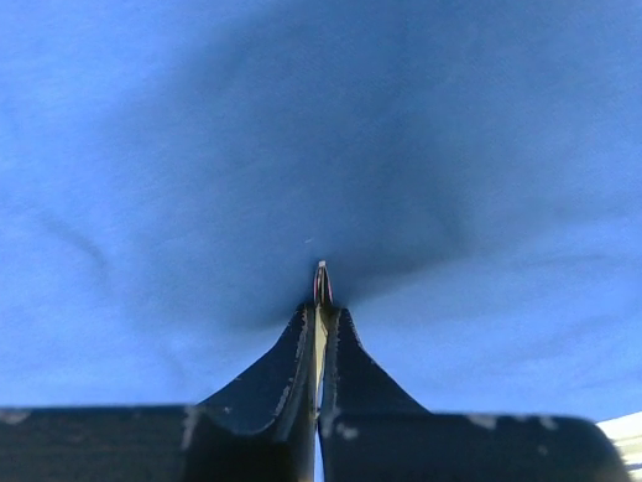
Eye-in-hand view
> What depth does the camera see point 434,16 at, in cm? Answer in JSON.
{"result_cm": 8.2}
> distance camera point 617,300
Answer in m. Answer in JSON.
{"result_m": 0.144}
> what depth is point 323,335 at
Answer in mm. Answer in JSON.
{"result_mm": 125}
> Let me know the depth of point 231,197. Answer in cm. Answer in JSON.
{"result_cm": 10.8}
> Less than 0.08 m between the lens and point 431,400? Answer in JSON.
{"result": false}
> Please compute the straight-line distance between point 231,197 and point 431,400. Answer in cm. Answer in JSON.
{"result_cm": 12.5}
